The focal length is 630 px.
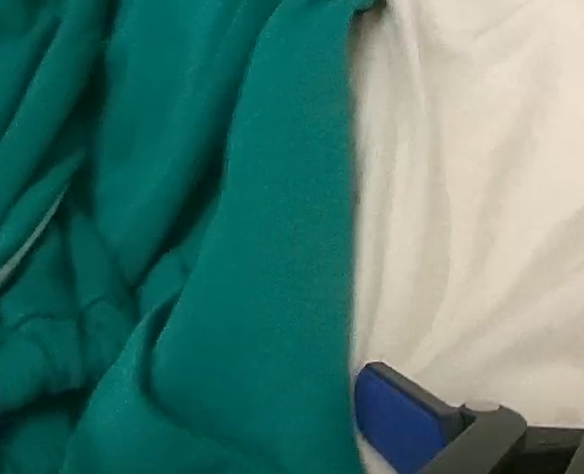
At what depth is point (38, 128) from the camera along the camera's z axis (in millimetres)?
280

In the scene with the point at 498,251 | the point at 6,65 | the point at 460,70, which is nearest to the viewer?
the point at 498,251

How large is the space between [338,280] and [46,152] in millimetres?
163

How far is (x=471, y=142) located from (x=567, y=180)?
0.121 feet

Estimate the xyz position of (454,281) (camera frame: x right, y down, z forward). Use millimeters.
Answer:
(52, 14, 194)

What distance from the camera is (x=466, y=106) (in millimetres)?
212

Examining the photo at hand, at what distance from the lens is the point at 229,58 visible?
0.787ft

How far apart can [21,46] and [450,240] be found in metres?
0.254

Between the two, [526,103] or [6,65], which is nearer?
[526,103]

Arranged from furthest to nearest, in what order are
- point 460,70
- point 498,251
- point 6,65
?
point 6,65 → point 460,70 → point 498,251

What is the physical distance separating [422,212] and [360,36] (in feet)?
0.272

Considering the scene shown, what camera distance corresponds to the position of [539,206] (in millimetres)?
187

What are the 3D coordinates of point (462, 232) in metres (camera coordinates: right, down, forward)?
(0.056, -0.001, 0.197)

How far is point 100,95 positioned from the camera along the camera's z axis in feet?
1.039

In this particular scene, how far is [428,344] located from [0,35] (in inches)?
11.24

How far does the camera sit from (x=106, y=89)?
0.317m

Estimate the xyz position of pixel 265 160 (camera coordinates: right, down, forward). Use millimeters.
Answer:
(-9, -26, 214)

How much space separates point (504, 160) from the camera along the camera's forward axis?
0.199m

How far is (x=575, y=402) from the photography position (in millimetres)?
158

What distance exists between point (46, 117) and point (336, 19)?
0.152 metres

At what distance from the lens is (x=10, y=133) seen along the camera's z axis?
0.274 m

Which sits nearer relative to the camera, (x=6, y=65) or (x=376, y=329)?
(x=376, y=329)
